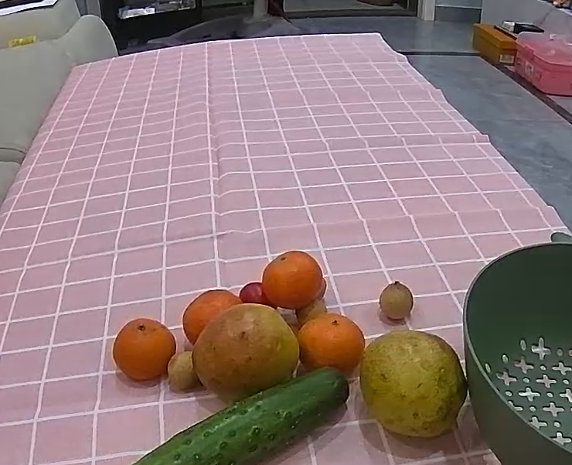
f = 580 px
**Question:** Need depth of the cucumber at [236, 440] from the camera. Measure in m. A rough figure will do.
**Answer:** 0.3 m

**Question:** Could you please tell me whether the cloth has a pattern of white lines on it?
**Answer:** Yes, it does.

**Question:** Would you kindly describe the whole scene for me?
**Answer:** A pink cloth with a white grid pattern covers a long surface, with a cucumber and a mix of round fruits, some orange and some yellowish-green, gathered near the front. A dark green container with holes sits at the right edge. In the background there is a grey floor, with a pale seat on the left and some boxes or containers on the right.

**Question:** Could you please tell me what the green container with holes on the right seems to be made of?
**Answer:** It seems to be made of plastic.

